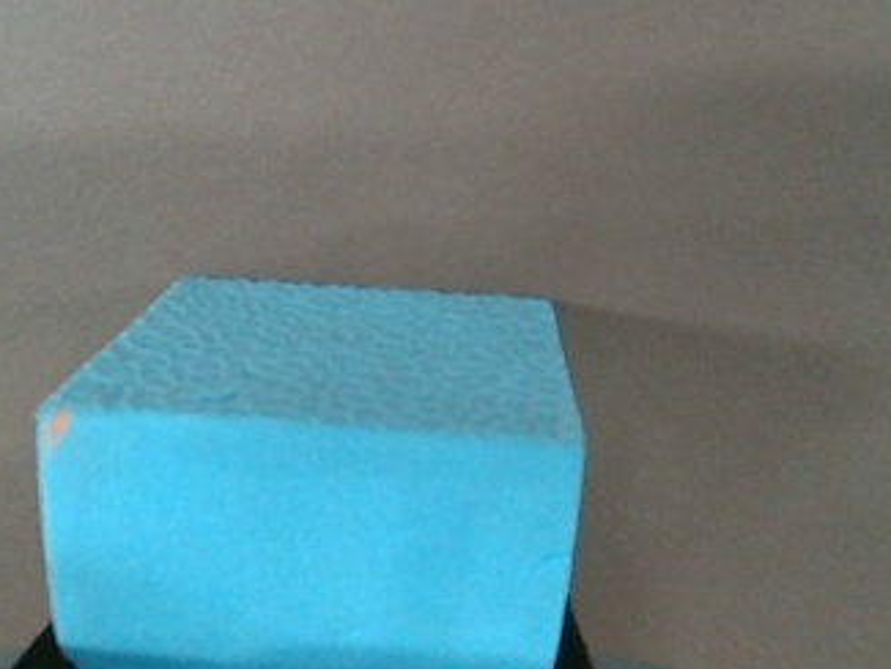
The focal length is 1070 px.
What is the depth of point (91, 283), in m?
0.17
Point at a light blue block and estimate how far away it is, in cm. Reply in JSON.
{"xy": [311, 492], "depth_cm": 10.9}
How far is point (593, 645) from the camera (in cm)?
17.9
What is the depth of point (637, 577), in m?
0.17
